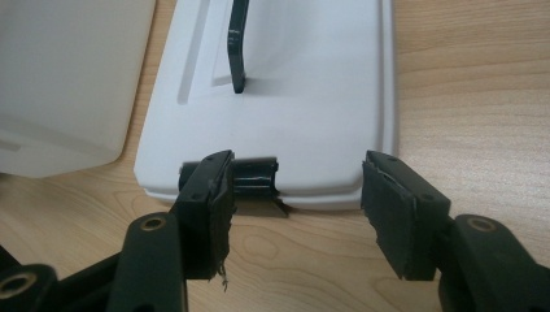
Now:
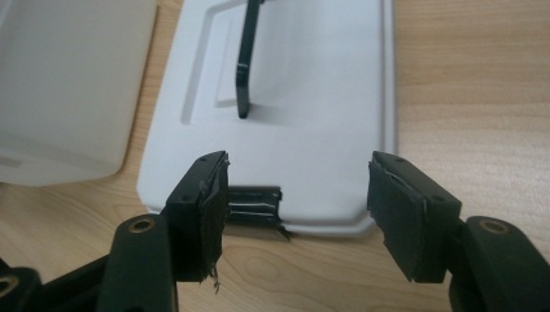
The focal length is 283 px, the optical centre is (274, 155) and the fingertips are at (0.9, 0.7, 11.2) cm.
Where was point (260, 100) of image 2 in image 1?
[255, 74]
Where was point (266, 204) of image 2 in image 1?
[262, 177]
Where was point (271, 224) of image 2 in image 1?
[268, 197]
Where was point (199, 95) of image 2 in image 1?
[196, 75]
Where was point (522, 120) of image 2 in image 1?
[529, 78]
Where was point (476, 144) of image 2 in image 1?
[480, 106]
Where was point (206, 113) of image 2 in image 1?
[203, 92]
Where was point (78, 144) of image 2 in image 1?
[77, 129]
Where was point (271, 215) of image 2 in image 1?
[267, 186]
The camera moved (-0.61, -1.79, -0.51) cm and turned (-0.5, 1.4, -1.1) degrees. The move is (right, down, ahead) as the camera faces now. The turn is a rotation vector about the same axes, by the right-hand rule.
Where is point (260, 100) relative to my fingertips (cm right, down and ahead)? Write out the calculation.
Same point in image 1: (255, 74)
Lens distortion: small
With the camera's turn undone = (255, 74) rotated by (0.5, -1.4, 1.1) degrees = (250, 71)
Parallax in y = 71 − 100 = -29 px
Pixels from centre = 71 − 155 = -84 px
Depth = (focal length × move down − pixels from centre × move ahead) ÷ parallax = (283 × (-1.79) − (-84) × (-0.51)) ÷ (-29) = (-506.57 − 42.84) ÷ (-29) = -549.41 ÷ (-29) = 18.9 cm
Right of the camera = (x − centre x) × depth ÷ focal length = (260 − 274) × 18.9 ÷ 283 = -0.9 cm
Down from the camera = (y − centre y) × depth ÷ focal length = (100 − 155) × 18.9 ÷ 283 = -3.7 cm
Offset = (right, down, depth) − fingertips = (-0.9, -3.7, 18.9) − (0.9, 0.7, 11.2) = (-1.8, -4.4, 7.7) cm
Is that point where the fingertips would close? no
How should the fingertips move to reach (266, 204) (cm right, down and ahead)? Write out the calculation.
Same point in image 1: (262, 177)
Lens distortion: small
With the camera's turn undone = (262, 177) rotated by (0.5, -1.4, 1.1) degrees = (255, 174)
Parallax in y = 174 − 204 = -30 px
Pixels from centre = 174 − 155 = 19 px
Depth = (focal length × move down − pixels from centre × move ahead) ÷ parallax = (283 × (-1.79) − 19 × (-0.51)) ÷ (-30) = (-506.57 − (-9.69)) ÷ (-30) = -496.88 ÷ (-30) = 16.6 cm
Right of the camera = (x − centre x) × depth ÷ focal length = (266 − 274) × 16.6 ÷ 283 = -0.5 cm
Down from the camera = (y − centre y) × depth ÷ focal length = (204 − 155) × 16.6 ÷ 283 = 2.9 cm
Offset = (right, down, depth) − fingertips = (-0.5, 2.9, 16.6) − (0.9, 0.7, 11.2) = (-1.4, 2.2, 5.4) cm
Is that point where the fingertips would close? no
